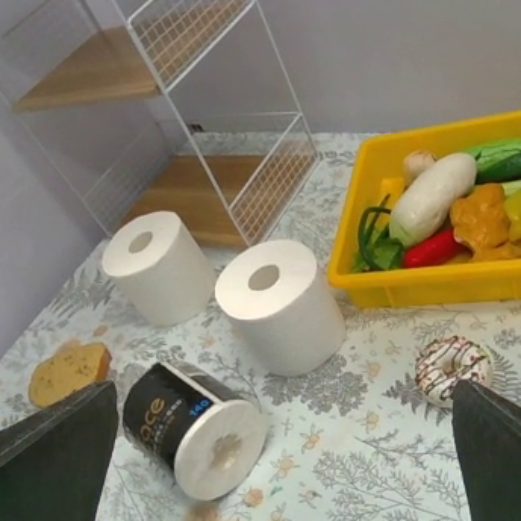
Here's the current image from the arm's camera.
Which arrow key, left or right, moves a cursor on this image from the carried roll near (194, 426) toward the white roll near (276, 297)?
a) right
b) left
a) right
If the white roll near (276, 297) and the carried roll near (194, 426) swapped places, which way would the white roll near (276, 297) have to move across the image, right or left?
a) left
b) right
a) left
